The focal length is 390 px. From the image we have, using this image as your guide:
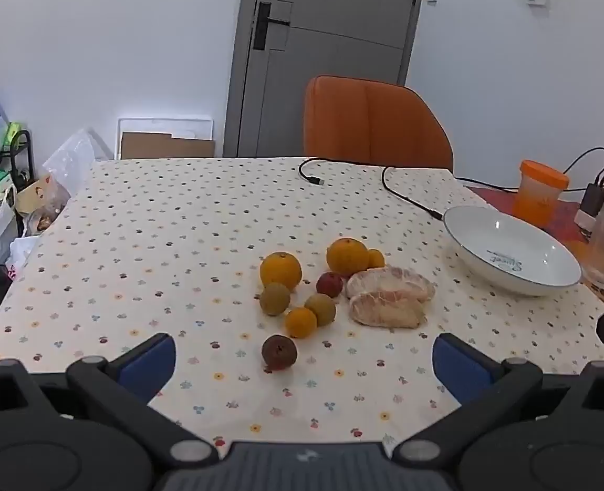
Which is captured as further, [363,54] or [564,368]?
[363,54]

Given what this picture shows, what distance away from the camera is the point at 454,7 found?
4.759ft

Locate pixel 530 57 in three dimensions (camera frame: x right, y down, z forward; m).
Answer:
(0.802, -0.663, 1.090)

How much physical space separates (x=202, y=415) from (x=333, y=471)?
0.209 meters

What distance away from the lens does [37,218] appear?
59.70 inches

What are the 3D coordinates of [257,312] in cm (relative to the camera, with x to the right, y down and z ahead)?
(-3.9, 5.9, 33.9)

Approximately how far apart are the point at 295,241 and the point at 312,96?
0.450 metres

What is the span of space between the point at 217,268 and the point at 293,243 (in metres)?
0.103

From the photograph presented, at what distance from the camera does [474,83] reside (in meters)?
1.409

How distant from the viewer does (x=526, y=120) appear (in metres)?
1.159

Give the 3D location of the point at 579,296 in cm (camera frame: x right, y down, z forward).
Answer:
(38.5, 7.1, 44.1)

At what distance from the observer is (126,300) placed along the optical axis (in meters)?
0.321

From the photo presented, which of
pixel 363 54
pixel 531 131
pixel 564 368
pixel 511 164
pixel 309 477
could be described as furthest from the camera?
pixel 363 54

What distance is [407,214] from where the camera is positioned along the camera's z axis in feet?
1.892

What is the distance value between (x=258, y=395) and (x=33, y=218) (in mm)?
1750

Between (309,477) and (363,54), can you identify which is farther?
(363,54)

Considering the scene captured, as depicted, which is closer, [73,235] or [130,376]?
[130,376]

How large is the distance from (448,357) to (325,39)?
1.909m

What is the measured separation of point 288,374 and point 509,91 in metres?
1.391

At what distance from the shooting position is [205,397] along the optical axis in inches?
9.83

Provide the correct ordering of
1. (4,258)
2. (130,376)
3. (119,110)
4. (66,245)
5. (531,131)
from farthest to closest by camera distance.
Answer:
(119,110) > (4,258) > (531,131) > (66,245) > (130,376)

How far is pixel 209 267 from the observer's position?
387 millimetres

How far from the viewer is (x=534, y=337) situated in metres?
0.354
